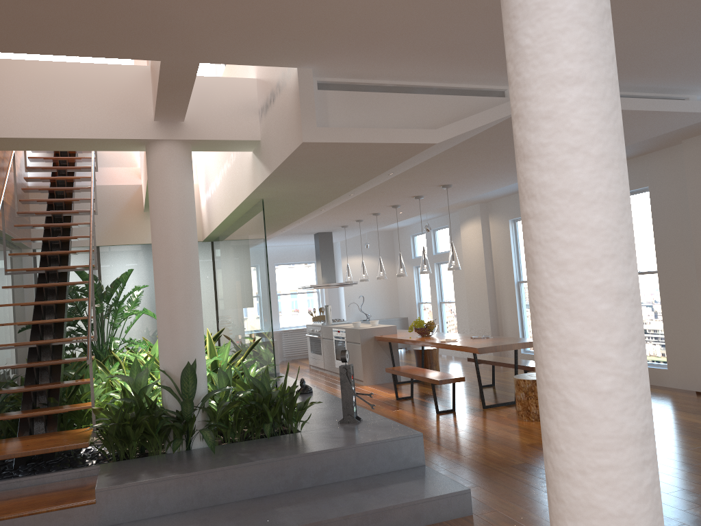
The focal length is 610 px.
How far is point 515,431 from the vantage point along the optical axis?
553cm

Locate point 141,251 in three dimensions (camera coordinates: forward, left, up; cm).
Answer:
(840, 289, 16)

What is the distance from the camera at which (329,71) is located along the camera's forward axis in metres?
3.64

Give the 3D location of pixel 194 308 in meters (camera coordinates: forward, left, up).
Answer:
(4.38, 1.13, -0.33)

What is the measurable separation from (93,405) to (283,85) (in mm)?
2683

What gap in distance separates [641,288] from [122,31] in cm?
658

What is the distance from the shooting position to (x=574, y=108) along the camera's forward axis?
574 millimetres

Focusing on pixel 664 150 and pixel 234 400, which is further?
pixel 664 150

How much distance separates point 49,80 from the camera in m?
4.12

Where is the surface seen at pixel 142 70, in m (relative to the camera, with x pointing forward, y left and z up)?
(4.33, 1.48, 1.37)

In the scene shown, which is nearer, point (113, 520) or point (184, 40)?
point (184, 40)

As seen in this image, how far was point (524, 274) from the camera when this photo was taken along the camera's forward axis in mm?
9613

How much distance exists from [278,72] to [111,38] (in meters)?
1.23

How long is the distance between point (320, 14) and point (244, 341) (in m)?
4.44

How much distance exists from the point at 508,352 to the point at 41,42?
8.47 metres

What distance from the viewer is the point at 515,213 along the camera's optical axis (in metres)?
9.53

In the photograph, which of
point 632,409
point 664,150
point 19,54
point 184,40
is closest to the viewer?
point 632,409

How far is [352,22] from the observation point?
9.88 ft

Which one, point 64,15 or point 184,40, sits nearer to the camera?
point 64,15

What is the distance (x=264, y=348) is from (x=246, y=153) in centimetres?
180

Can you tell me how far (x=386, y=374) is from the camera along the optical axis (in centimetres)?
902

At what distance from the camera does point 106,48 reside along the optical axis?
10.1 feet

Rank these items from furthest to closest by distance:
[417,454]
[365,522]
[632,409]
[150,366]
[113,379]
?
[113,379] → [150,366] → [417,454] → [365,522] → [632,409]
